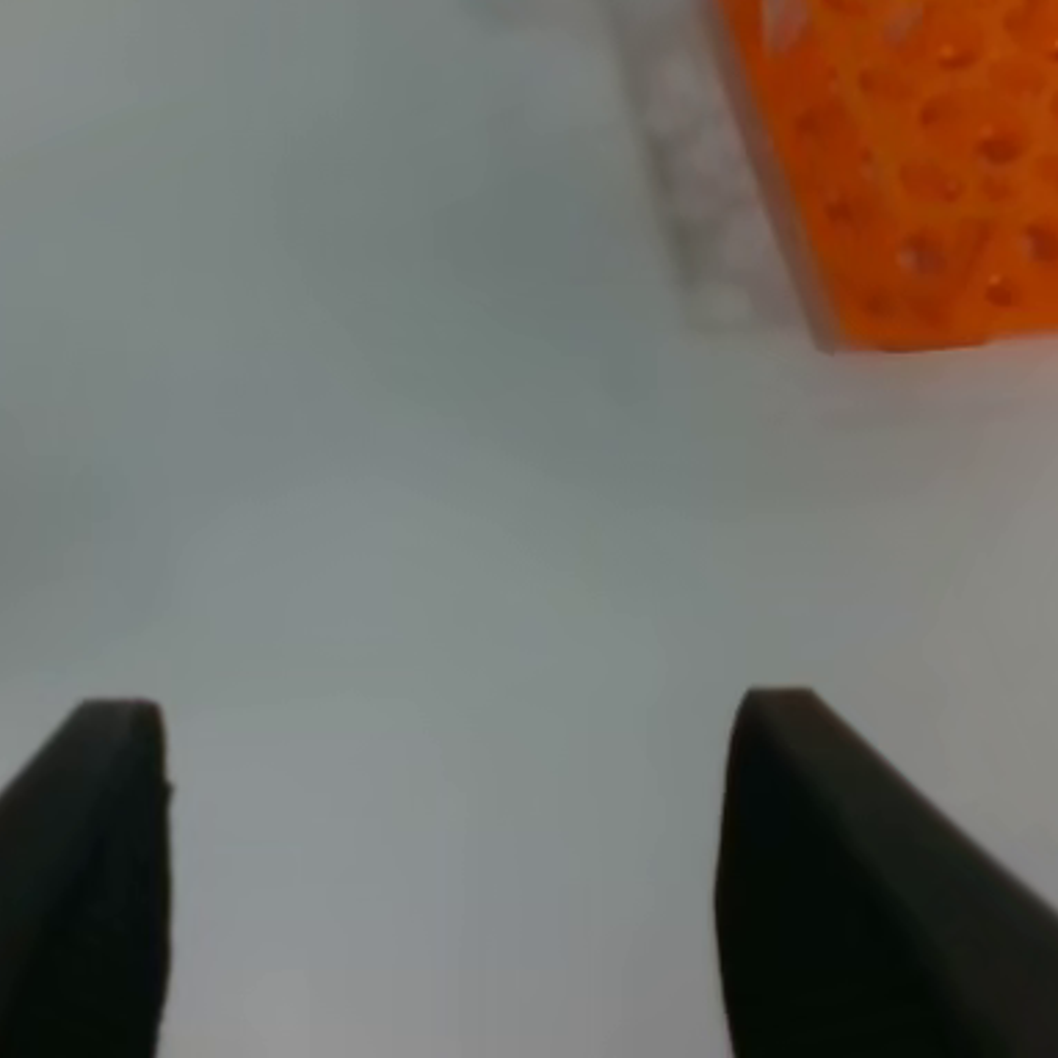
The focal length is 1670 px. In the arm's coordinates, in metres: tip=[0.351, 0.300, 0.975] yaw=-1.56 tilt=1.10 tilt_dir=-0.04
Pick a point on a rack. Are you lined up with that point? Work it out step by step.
Rack: at (1026, 89)
Spot straight below the gripper: below the image
Gap right in the image ≈ 0.150 m
Gap up in the image ≈ 0.242 m
Image right, in the arm's axes = (cos(yaw), sin(yaw)) = (cos(-1.56), sin(-1.56)) = (0.011, -1.000)
Image up, in the arm's axes = (-sin(yaw), cos(yaw)) = (1.000, 0.011)
Move = gap right × image right + gap up × image up = 0.150 × (0.011, -1.000) + 0.242 × (1.000, 0.011) = (0.244, -0.147) m
Target = tip + move = (0.351, 0.300) + (0.244, -0.147) = (0.595, 0.153) m
Length of the move = √(0.244² + (-0.147)²) = 0.285 m
Lined up (within 0.02 m)? 0.285 ≥ 0.02, so no
